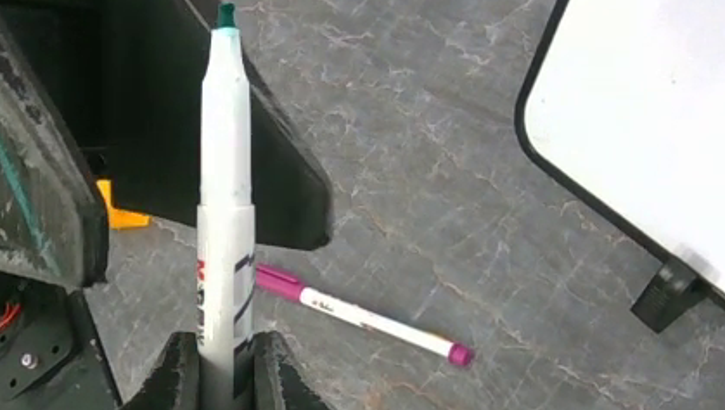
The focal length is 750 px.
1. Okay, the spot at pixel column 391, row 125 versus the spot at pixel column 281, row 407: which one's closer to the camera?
The closer one is the spot at pixel column 281, row 407.
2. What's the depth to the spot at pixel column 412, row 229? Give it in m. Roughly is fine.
Roughly 0.42 m from the viewpoint.
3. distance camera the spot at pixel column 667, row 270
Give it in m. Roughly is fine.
I'd say 0.33 m.
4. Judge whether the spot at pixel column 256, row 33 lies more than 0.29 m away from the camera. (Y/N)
Y
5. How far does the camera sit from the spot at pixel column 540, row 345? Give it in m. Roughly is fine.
About 0.36 m from the camera.
